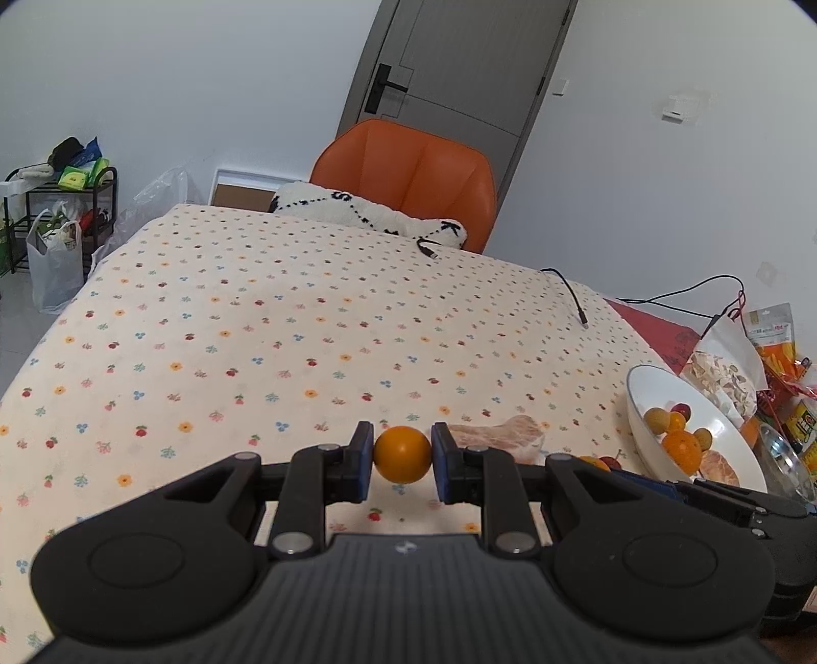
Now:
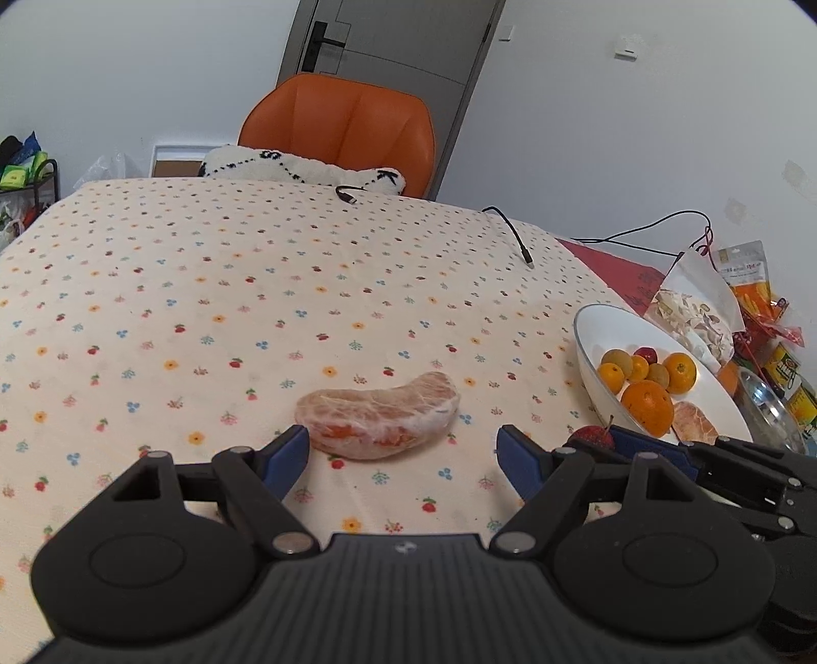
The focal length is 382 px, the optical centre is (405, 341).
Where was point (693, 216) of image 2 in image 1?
[728, 280]
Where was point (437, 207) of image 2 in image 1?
[503, 265]
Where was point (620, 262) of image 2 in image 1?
[660, 322]
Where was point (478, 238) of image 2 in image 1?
[541, 298]
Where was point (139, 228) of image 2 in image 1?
[247, 260]
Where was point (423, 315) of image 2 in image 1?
[506, 368]
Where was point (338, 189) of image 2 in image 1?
[419, 243]
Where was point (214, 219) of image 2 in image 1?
[317, 261]
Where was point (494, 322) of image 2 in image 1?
[560, 376]
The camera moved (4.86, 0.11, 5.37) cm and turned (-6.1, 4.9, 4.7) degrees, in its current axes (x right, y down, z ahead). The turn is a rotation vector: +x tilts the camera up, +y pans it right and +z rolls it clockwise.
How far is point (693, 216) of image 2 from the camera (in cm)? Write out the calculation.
In image 1: (728, 280)
Lens distortion: too large to triangulate
Estimated depth ≈ 72.8 cm
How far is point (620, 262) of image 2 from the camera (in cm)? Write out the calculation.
In image 1: (660, 322)
Lens distortion: too large to triangulate
Estimated depth ≈ 68.2 cm
